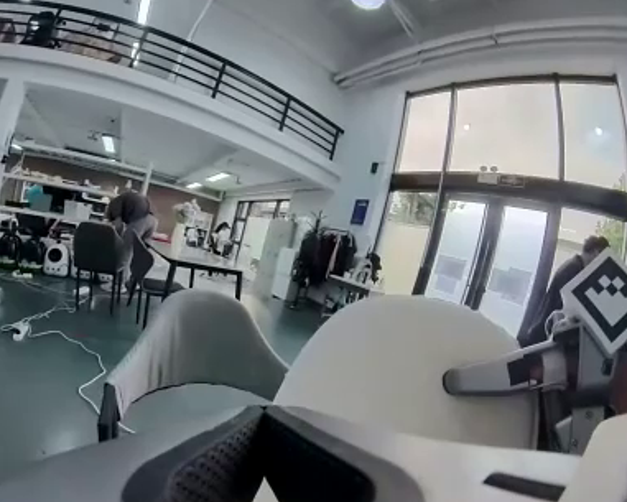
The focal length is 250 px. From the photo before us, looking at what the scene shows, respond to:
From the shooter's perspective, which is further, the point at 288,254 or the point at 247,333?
the point at 288,254

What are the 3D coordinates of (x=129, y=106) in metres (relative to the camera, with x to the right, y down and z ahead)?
(-2.253, -2.000, 2.502)

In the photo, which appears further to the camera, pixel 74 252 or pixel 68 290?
pixel 68 290

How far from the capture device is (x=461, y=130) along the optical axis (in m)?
3.77

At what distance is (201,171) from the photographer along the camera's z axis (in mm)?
5344

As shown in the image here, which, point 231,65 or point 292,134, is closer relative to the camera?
point 231,65

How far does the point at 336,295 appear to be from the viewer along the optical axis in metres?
3.71

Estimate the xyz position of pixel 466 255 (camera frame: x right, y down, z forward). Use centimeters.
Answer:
(214.4, 2.2, 336.2)

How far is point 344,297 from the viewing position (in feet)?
11.88

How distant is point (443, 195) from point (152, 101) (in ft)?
14.11

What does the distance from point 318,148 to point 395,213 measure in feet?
6.38

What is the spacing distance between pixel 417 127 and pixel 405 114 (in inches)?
14.90

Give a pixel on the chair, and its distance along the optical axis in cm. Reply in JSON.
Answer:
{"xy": [203, 348], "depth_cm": 58.7}

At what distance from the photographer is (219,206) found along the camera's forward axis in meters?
6.14

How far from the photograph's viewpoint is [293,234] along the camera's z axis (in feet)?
16.57

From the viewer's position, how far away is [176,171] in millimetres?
5411

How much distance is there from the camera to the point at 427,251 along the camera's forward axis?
370.0cm

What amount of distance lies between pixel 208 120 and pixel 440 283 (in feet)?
13.21
